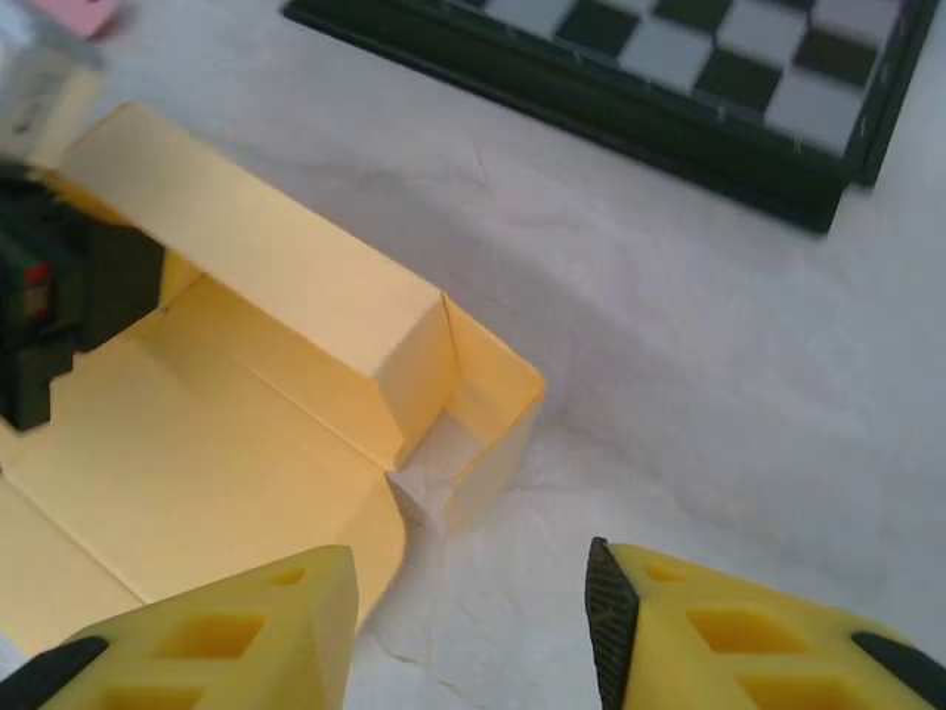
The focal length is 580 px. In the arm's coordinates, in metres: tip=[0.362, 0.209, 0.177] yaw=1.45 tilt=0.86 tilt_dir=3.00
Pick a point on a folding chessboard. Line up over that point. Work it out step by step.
Folding chessboard: at (766, 102)
Where the gripper would land: (467, 591)
Error right in the image ≈ 0.153 m
Error up in the image ≈ 0.226 m
Image right, in the arm's axes = (cos(yaw), sin(yaw)) = (cos(1.45), sin(1.45)) = (0.121, 0.993)
Image up, in the arm's axes = (-sin(yaw), cos(yaw)) = (-0.993, 0.121)
Move = error right × image right + error up × image up = 0.153 × (0.121, 0.993) + 0.226 × (-0.993, 0.121) = (-0.206, 0.179) m
Goal = tip + move = (0.362, 0.209) + (-0.206, 0.179) = (0.156, 0.388) m
Length of the move = √((-0.206)² + 0.179²) = 0.273 m
Lined up already (within 0.02 m)? 0.273 ≥ 0.02, so no
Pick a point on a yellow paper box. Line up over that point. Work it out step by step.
Yellow paper box: at (225, 440)
Where the gripper would land: (467, 591)
Error right in the image ≈ -0.113 m
Error up in the image ≈ 0.067 m
Image right, in the arm's axes = (cos(yaw), sin(yaw)) = (cos(1.45), sin(1.45)) = (0.121, 0.993)
Image up, in the arm's axes = (-sin(yaw), cos(yaw)) = (-0.993, 0.121)
Move = error right × image right + error up × image up = -0.113 × (0.121, 0.993) + 0.067 × (-0.993, 0.121) = (-0.080, -0.104) m
Goal = tip + move = (0.362, 0.209) + (-0.080, -0.104) = (0.282, 0.105) m
Length of the move = √((-0.080)² + (-0.104)²) = 0.131 m
Lined up already (within 0.02 m)? 0.131 ≥ 0.02, so no
